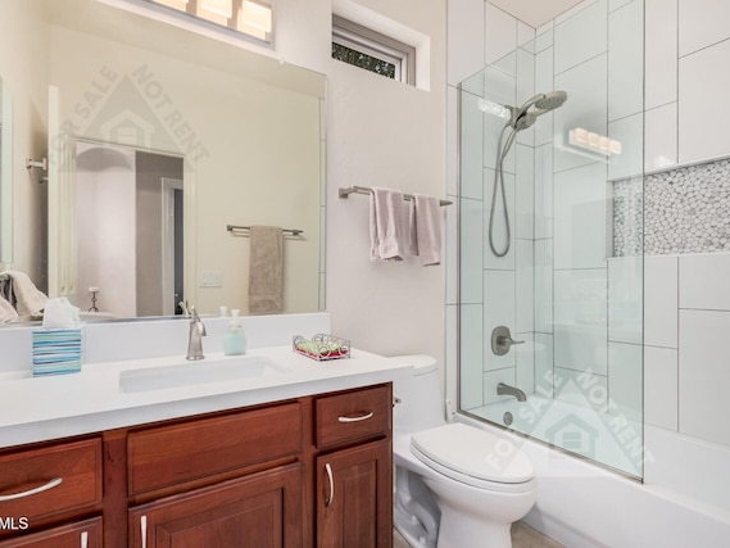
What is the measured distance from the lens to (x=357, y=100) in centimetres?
177

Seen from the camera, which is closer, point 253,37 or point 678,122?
point 253,37

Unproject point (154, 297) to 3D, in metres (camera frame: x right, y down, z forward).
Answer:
(-0.75, 0.08, 1.29)

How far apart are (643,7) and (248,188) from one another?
1.85m

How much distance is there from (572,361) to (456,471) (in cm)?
97

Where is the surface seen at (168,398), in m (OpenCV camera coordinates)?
(-0.44, 0.28, 0.82)

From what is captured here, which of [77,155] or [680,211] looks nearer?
[77,155]

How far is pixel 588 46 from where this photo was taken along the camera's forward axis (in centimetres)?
183

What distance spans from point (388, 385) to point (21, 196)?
127 centimetres

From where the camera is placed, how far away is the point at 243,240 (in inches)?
57.8

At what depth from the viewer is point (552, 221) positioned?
6.61 feet

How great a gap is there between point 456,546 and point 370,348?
828 millimetres

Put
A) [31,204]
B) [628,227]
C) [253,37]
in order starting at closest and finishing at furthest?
[31,204] < [253,37] < [628,227]

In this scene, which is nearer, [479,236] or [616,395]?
[616,395]

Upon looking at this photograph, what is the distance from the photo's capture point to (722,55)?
5.65ft

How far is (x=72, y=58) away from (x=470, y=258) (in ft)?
6.33

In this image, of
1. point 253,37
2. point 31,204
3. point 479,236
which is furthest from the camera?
point 479,236

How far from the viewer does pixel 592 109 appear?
1.85 metres

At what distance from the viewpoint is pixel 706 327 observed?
174 centimetres

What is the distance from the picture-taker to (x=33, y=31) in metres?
1.11

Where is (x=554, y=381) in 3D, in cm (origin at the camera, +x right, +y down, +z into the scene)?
(98, 56, 198)

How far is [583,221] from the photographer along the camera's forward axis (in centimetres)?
193

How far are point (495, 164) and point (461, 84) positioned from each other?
50cm
